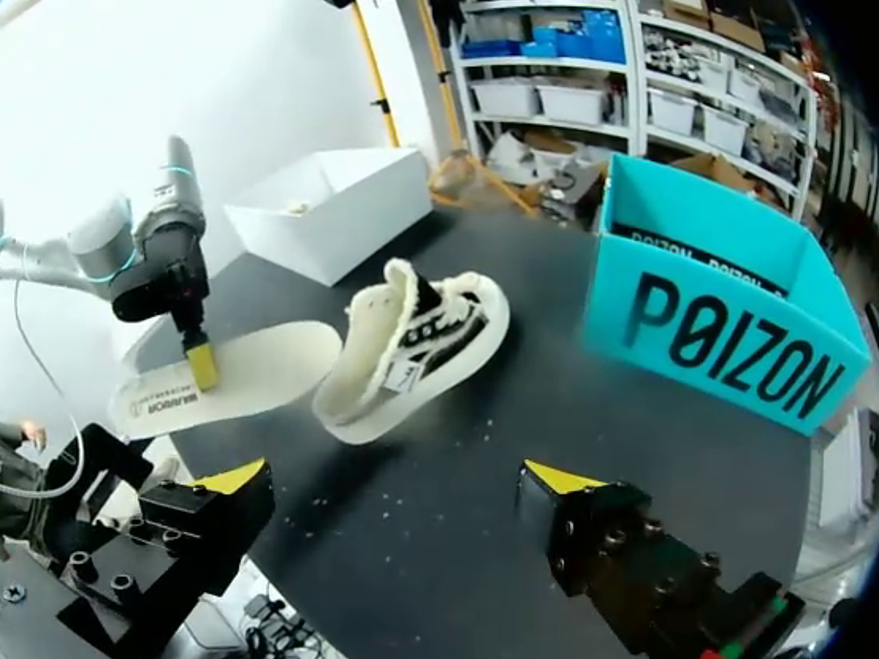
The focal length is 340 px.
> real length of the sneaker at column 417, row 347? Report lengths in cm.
It comes to about 23.6 centimetres.
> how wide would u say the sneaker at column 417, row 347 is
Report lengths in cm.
Approximately 14.1 centimetres.
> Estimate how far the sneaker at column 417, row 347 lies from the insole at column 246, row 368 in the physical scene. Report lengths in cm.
About 16.4 centimetres apart.
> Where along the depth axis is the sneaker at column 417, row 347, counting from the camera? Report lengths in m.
It's about 0.322 metres away.
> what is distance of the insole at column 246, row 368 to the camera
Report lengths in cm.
28.8 centimetres or so.
